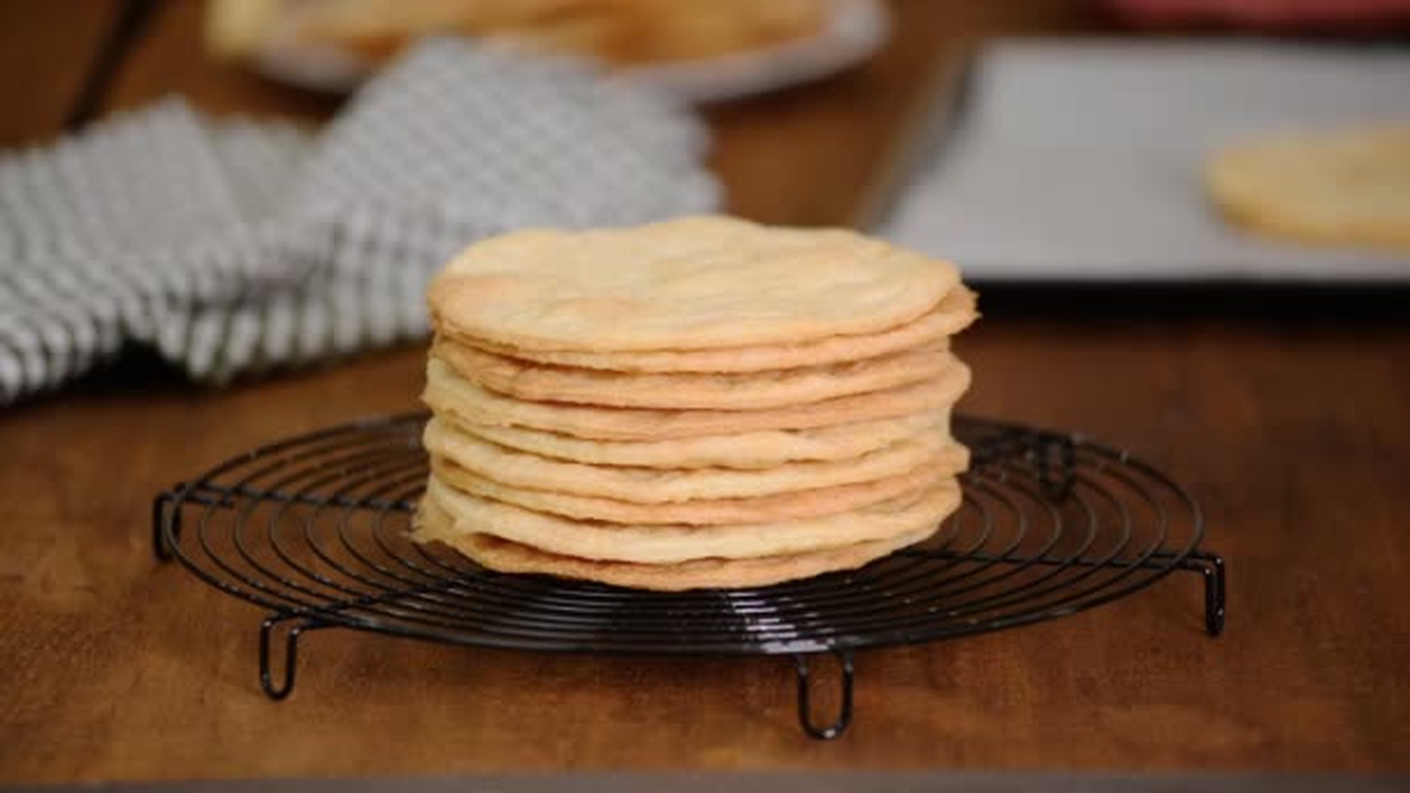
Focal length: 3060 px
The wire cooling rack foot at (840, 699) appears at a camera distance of 88.3 cm.
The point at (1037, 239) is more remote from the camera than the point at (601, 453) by 37.2 cm.
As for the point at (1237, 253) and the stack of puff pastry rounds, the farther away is the point at (1237, 253).
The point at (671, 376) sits 87.0 cm from the camera.
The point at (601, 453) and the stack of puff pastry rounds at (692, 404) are 3.0 cm apart.
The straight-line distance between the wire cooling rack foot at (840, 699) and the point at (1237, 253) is 41.8 cm.
